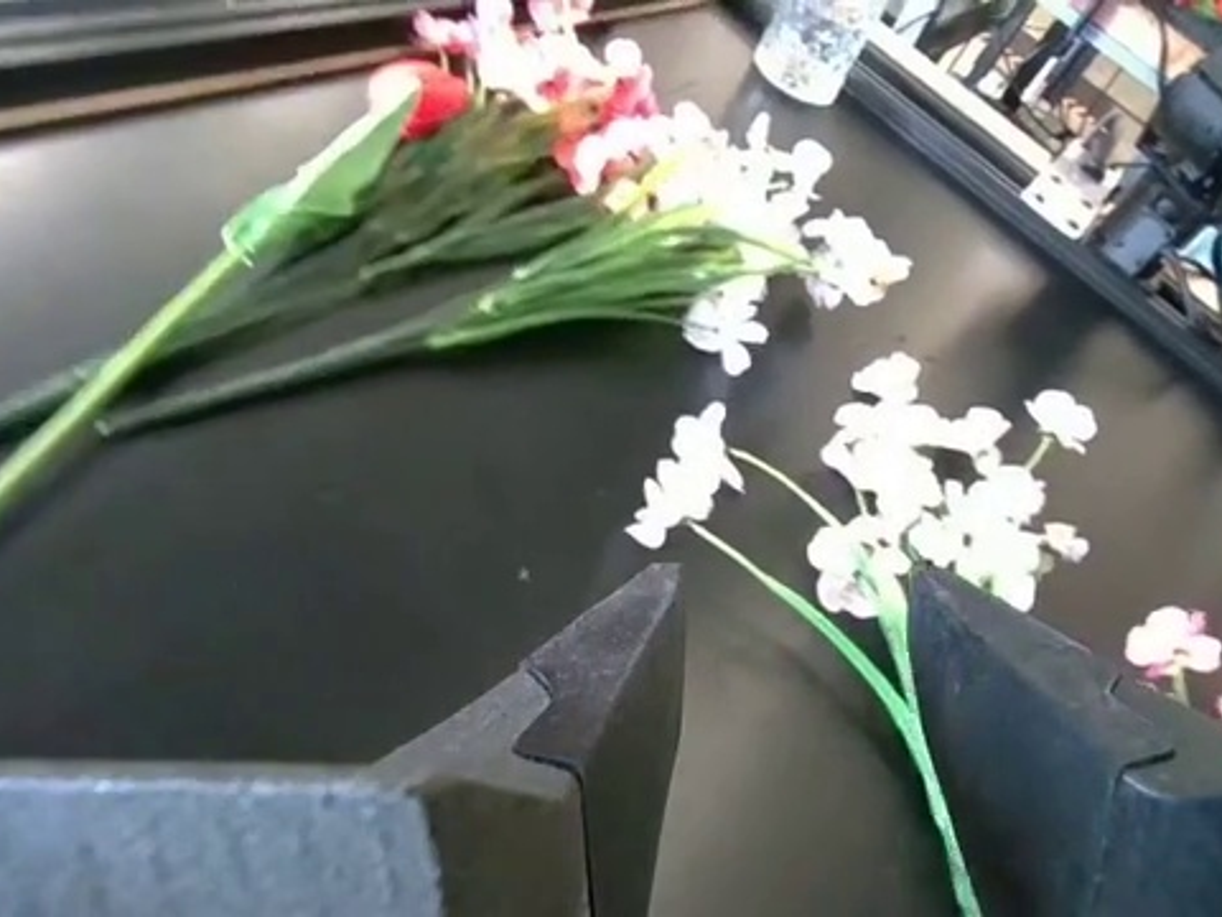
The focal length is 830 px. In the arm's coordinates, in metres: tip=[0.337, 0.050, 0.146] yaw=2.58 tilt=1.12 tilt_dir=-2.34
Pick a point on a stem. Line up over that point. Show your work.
Stem: pixel (44, 447)
Spot straight below the gripper: (538, 900)
Offset right in the picture ≈ -0.155 m
Offset up in the picture ≈ 0.093 m
Picture right, in the arm's axes = (cos(yaw), sin(yaw)) = (cos(2.58), sin(2.58)) = (-0.846, 0.533)
Picture up, in the arm's axes = (-sin(yaw), cos(yaw)) = (-0.533, -0.846)
Move = offset right × picture right + offset up × picture up = -0.155 × (-0.846, 0.533) + 0.093 × (-0.533, -0.846) = (0.082, -0.161) m
Goal = tip + move = (0.337, 0.050) + (0.082, -0.161) = (0.419, -0.111) m
Distance to move = √(0.082² + (-0.161)²) = 0.181 m
Lined up to begin with (within 0.02 m)? 0.181 ≥ 0.02, so no
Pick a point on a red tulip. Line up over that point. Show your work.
Red tulip: pixel (446, 92)
Spot straight below the gripper: (538, 900)
Offset right in the picture ≈ -0.100 m
Offset up in the picture ≈ 0.304 m
Picture right, in the arm's axes = (cos(yaw), sin(yaw)) = (cos(2.58), sin(2.58)) = (-0.846, 0.533)
Picture up, in the arm's axes = (-sin(yaw), cos(yaw)) = (-0.533, -0.846)
Move = offset right × picture right + offset up × picture up = -0.100 × (-0.846, 0.533) + 0.304 × (-0.533, -0.846) = (-0.077, -0.310) m
Goal = tip + move = (0.337, 0.050) + (-0.077, -0.310) = (0.260, -0.260) m
Distance to move = √((-0.077)² + (-0.310)²) = 0.319 m
Lined up to begin with (within 0.02 m)? 0.319 ≥ 0.02, so no
